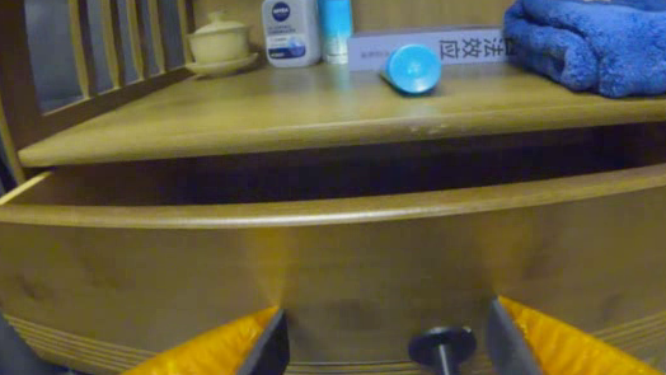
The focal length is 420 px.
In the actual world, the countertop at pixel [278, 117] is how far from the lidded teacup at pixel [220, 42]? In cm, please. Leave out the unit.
26.5
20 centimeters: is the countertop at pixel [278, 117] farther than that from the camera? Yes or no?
yes
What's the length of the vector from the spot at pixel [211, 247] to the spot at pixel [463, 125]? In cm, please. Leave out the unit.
13.6
